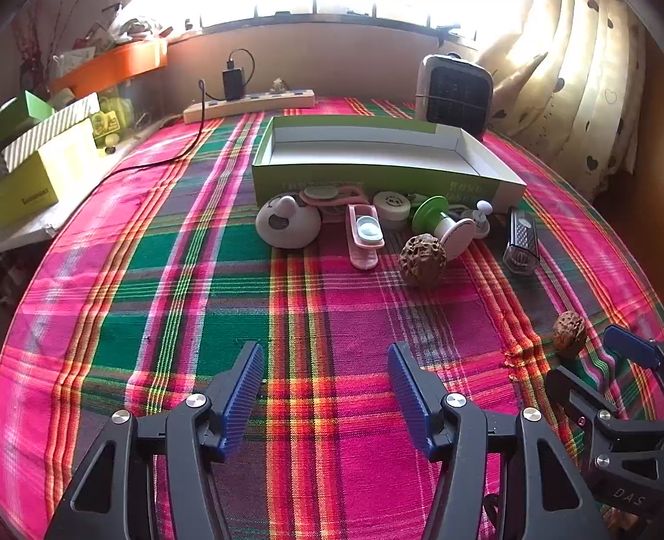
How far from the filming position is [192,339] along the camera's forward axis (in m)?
0.124

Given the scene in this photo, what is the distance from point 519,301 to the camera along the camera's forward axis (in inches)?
5.82

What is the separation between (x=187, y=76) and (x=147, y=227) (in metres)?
0.549

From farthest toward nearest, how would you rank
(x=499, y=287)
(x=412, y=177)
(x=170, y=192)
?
(x=170, y=192) → (x=412, y=177) → (x=499, y=287)

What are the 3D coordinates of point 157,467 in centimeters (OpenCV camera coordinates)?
(-7.6, 8.6, 7.7)

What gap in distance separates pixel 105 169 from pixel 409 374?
49.4 cm

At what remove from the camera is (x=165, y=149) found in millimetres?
309

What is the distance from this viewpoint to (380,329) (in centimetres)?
13.4

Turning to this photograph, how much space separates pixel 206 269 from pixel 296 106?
0.407 m

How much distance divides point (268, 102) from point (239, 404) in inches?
19.52

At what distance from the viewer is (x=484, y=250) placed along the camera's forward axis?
0.181 m

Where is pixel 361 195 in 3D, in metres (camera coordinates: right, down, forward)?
(0.021, -0.052, 0.183)

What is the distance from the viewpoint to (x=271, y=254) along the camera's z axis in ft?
0.550

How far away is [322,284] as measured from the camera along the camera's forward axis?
0.152 metres

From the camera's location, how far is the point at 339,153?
0.273m

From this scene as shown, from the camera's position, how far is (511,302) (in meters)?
0.147

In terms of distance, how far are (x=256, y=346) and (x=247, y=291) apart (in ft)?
0.155

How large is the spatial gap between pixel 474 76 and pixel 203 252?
40.5 centimetres

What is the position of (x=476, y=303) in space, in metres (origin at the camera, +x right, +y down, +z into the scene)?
(0.087, 0.019, 0.146)

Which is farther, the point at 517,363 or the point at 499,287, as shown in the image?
the point at 499,287

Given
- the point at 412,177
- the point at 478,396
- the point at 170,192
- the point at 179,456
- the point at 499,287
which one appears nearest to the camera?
the point at 179,456

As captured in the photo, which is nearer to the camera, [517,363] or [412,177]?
[517,363]

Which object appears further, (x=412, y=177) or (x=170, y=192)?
(x=170, y=192)
